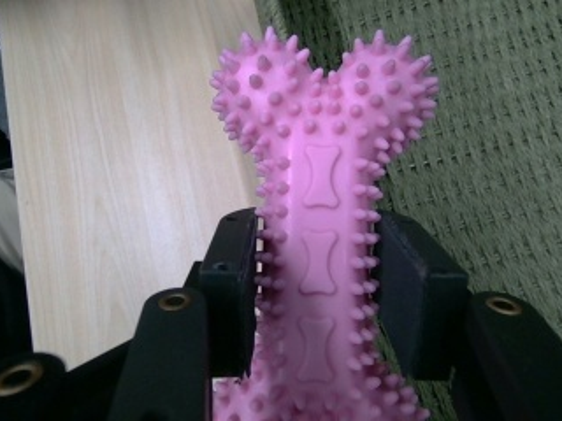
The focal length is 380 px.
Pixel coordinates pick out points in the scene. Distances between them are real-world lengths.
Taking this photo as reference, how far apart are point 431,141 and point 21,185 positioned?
334 mm

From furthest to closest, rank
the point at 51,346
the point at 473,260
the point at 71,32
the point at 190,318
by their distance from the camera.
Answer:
1. the point at 71,32
2. the point at 51,346
3. the point at 473,260
4. the point at 190,318

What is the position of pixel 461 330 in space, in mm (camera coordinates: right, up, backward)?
(32, -21, -67)

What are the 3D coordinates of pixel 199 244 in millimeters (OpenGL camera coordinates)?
(-62, -26, -291)

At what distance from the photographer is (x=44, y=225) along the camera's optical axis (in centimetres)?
30.8

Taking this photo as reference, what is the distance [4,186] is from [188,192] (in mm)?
246

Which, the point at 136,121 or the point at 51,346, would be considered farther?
the point at 136,121

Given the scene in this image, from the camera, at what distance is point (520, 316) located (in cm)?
6.1

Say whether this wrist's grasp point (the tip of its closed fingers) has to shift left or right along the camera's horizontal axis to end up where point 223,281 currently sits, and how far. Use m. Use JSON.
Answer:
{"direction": "left", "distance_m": 0.018}

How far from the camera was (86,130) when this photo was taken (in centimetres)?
32.4

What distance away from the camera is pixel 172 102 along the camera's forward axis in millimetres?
320

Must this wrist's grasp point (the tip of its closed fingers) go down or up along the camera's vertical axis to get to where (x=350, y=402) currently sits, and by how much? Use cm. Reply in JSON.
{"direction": "down", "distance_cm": 3.2}

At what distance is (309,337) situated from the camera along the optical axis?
75 millimetres

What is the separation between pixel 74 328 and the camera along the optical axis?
0.287 metres

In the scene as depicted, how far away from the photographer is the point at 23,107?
1.100 feet

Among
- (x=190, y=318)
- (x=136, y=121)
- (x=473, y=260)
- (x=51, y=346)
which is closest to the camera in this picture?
(x=190, y=318)

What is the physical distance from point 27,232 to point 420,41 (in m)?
0.354

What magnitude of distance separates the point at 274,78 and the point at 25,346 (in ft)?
1.396

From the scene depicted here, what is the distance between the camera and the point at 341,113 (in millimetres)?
75

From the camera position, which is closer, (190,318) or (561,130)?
(190,318)

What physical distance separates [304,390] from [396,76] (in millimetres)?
64

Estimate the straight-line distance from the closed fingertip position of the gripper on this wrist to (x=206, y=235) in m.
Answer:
0.191

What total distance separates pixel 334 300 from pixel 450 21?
0.311 meters

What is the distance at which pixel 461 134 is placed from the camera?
0.283 m

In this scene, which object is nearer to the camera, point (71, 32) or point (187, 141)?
point (187, 141)

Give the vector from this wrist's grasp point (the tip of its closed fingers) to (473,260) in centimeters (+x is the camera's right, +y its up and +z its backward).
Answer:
(12.4, -2.8, -15.0)

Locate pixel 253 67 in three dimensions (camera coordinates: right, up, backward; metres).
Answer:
(-0.005, 0.029, -0.077)
